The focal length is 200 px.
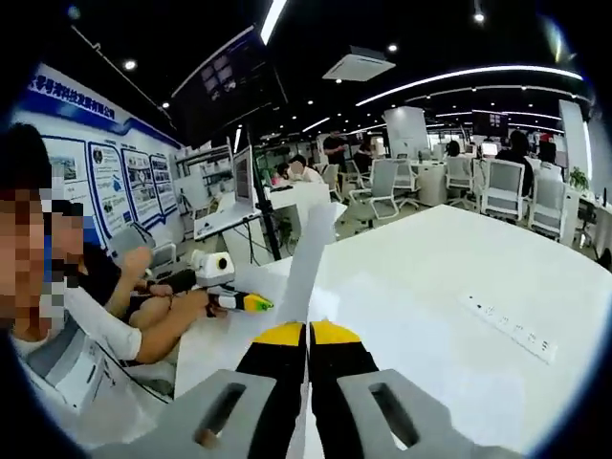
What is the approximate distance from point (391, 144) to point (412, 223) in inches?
211.37

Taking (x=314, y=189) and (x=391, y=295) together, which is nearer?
(x=391, y=295)

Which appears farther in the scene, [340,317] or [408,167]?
[408,167]

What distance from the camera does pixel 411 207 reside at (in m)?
3.243

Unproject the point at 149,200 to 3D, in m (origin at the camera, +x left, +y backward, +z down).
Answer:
(2.405, -2.382, -0.491)

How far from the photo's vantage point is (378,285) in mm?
441

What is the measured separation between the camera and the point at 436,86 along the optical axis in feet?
10.773

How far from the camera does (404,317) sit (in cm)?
32.8

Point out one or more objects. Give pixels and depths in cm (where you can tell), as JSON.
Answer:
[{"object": "table", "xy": [430, 287], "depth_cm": 38.4}, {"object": "paper", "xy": [312, 256]}, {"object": "long white power strip", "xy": [507, 321]}, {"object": "poster wall", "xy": [105, 182]}]

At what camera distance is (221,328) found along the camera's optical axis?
38.2cm

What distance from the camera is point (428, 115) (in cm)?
483.8

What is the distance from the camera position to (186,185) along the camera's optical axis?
12.609ft

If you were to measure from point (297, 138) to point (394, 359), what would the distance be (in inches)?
214.52

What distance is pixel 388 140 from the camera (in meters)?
5.162

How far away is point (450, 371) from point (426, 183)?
11.479 ft

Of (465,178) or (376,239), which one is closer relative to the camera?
(376,239)

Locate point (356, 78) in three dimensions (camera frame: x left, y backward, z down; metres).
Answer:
(-0.895, -2.755, -2.747)

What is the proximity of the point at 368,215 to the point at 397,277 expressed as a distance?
5.541ft
